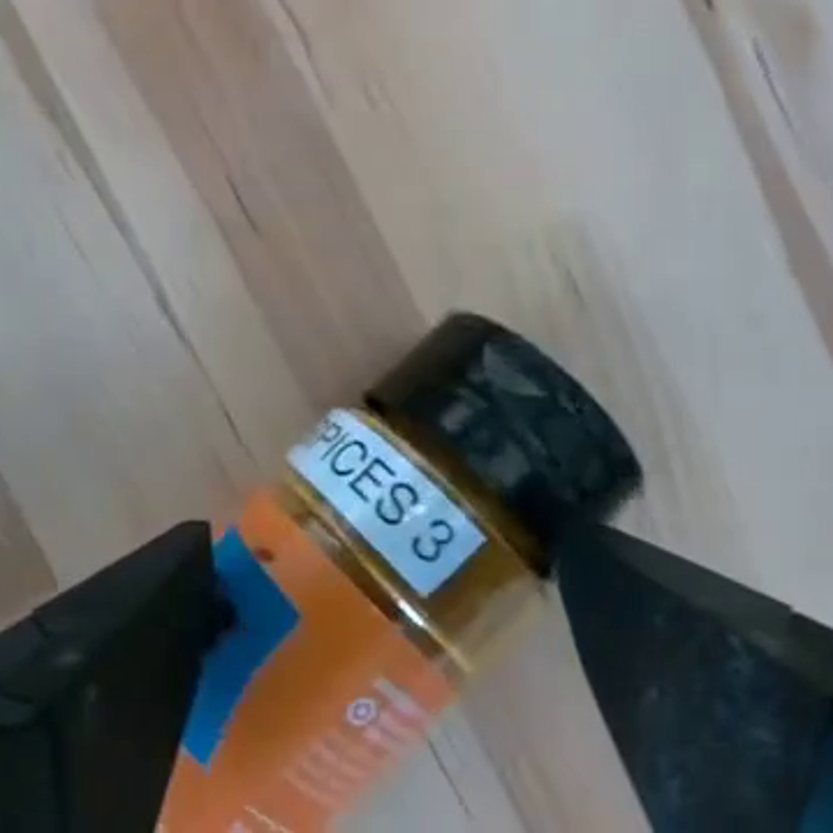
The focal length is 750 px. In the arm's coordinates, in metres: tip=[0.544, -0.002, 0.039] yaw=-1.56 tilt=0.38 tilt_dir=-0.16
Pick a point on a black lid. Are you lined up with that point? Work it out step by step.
Black lid: pixel (494, 406)
Spot straight below the gripper: (391, 552)
Error right in the image ~ 0.013 m
Error up in the image ~ 0.021 m
Image right, in the arm's axes = (cos(yaw), sin(yaw)) = (cos(-1.56), sin(-1.56)) = (0.011, -1.000)
Image up, in the arm's axes = (-sin(yaw), cos(yaw)) = (1.000, 0.011)
Move = error right * image right + error up * image up = 0.013 * (0.011, -1.000) + 0.021 * (1.000, 0.011) = (0.021, -0.013) m
New position = tip + move = (0.544, -0.002) + (0.021, -0.013) = (0.565, -0.015) m
Distance to move = sqrt(0.021**2 + (-0.013)**2) = 0.025 m
Lined up (within 0.02 m)? 0.025 >= 0.02, so no
